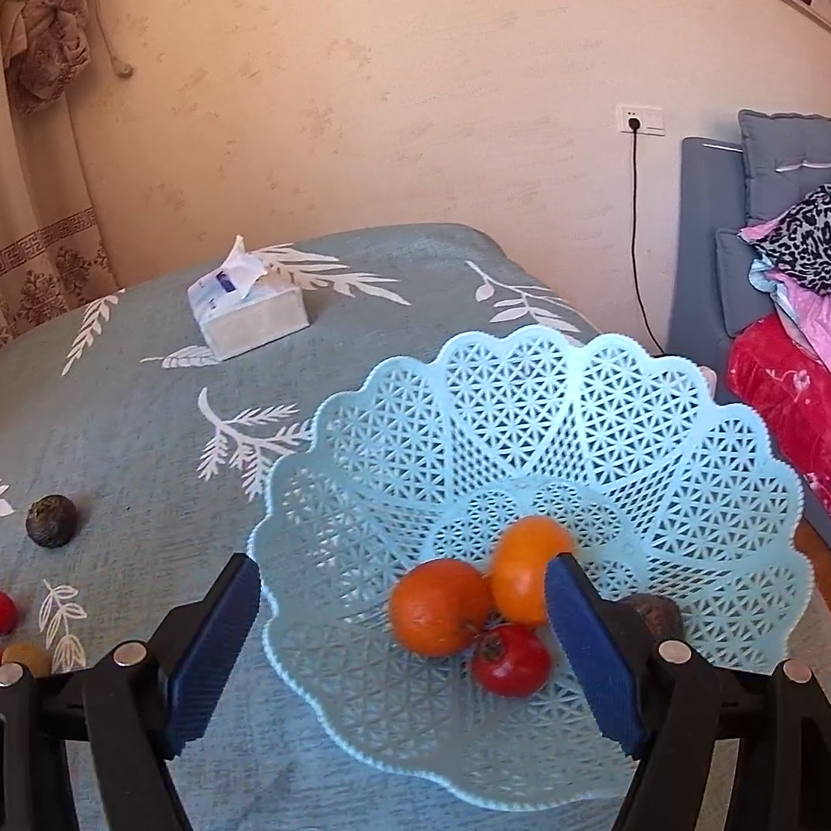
Prompt: 0.02 m wide hole, the orange fruit seen at (442, 604) pass or not
(Y/N)
Response: N

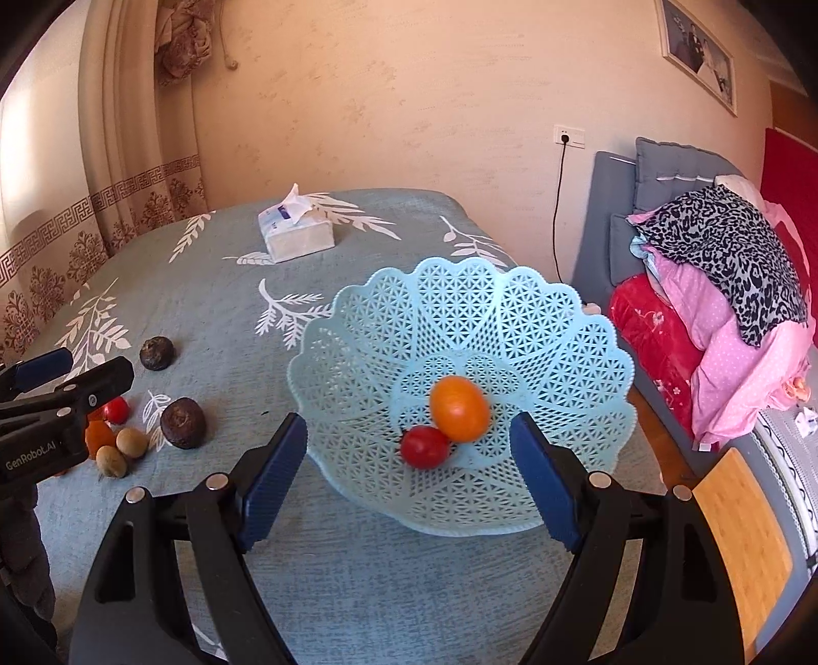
Prompt: 0.04 m wide hole, the tomato seen at (424, 446) pass or not
(Y/N)
Response: Y

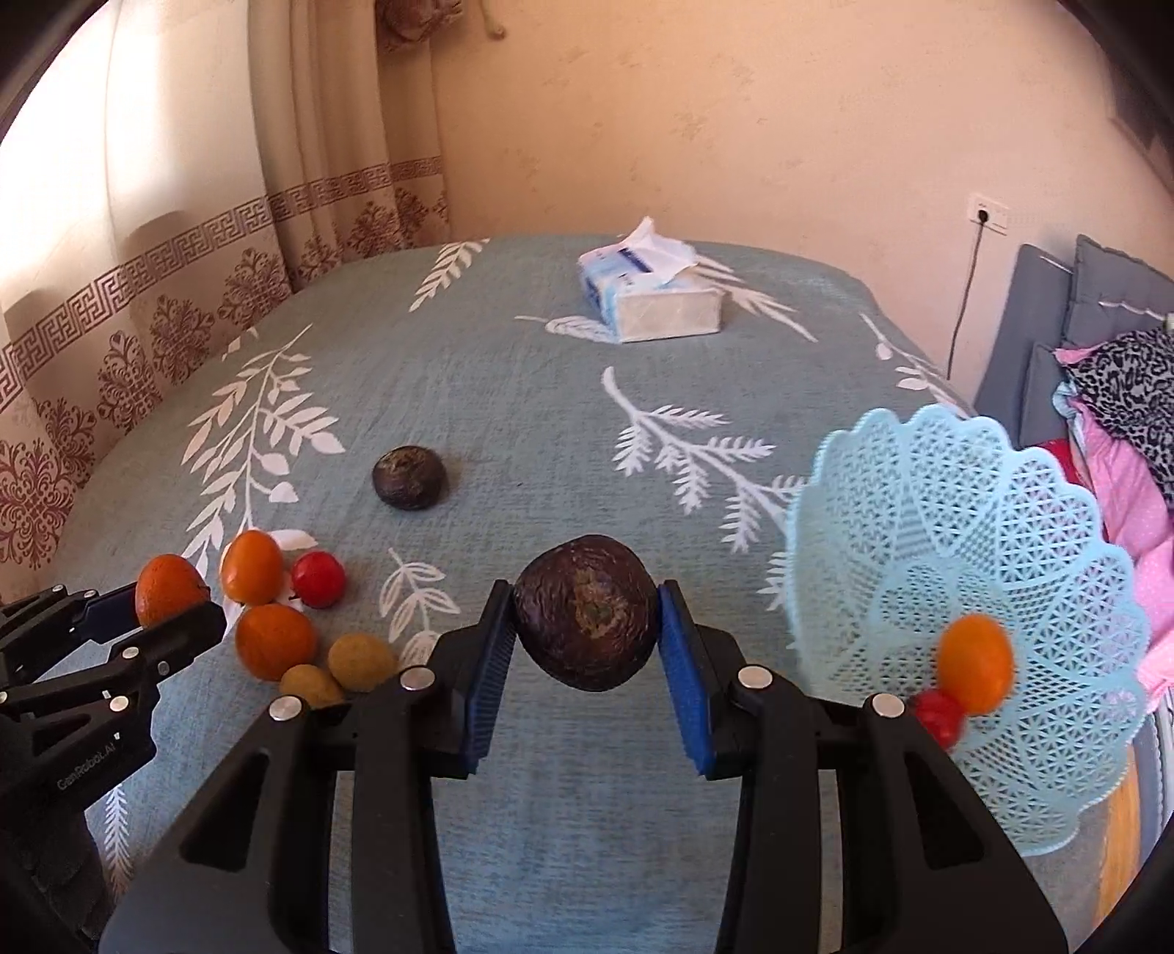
Prompt: 0.065 m wide hole, the dark brown round fruit seen at (585, 601) pass or not
(Y/N)
Response: Y

